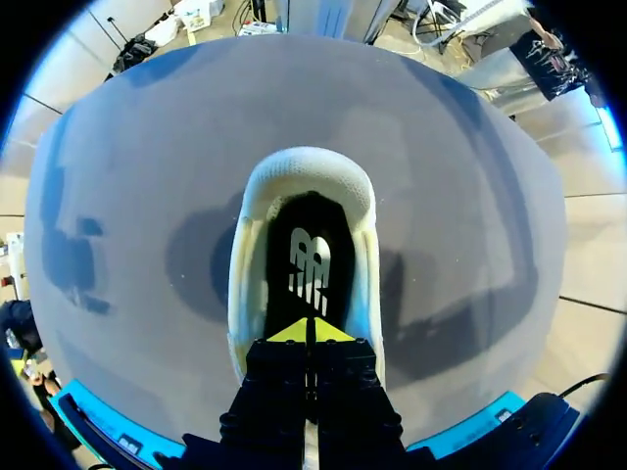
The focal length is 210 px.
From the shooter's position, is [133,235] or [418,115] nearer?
[133,235]

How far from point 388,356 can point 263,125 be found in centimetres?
26.8

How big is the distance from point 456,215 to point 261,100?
242 mm

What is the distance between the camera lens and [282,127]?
0.172 meters

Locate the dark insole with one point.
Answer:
(312, 264)

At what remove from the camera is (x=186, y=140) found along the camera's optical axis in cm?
16.3

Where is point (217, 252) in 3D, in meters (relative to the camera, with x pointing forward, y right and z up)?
(0.170, -0.083, -0.011)

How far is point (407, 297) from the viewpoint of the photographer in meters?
0.188

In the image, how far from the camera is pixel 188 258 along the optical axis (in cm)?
16.7

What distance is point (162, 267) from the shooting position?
6.47 inches

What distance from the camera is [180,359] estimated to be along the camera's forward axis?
167 mm

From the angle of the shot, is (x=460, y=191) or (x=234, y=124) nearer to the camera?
(x=234, y=124)

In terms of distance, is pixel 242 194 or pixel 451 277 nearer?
pixel 242 194

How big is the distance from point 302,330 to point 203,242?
128 mm

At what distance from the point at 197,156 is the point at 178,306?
0.487ft

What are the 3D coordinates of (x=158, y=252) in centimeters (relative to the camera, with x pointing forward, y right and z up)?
(16.4, -15.2, -1.2)

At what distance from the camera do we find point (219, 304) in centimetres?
17.1

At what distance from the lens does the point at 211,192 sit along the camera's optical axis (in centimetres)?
16.8
